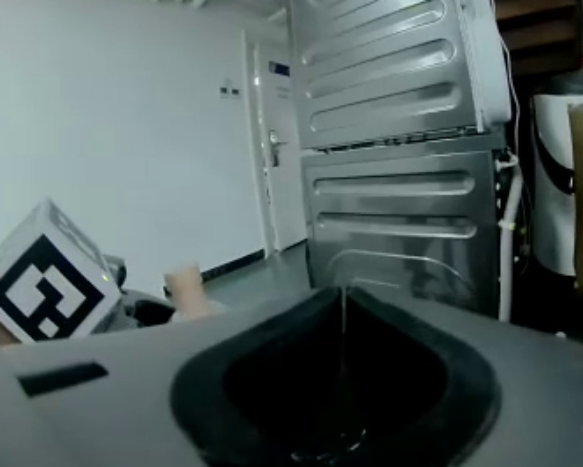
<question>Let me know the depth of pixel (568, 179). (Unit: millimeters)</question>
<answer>~653 millimeters</answer>
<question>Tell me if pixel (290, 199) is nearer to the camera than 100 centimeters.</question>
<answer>Nope</answer>
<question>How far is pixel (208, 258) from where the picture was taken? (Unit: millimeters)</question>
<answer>~2173 millimeters</answer>
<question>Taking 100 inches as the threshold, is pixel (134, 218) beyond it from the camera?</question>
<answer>Nope</answer>
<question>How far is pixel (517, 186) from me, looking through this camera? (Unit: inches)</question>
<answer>~16.6 inches</answer>
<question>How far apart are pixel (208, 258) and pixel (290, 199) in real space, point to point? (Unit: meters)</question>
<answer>~0.931 meters</answer>
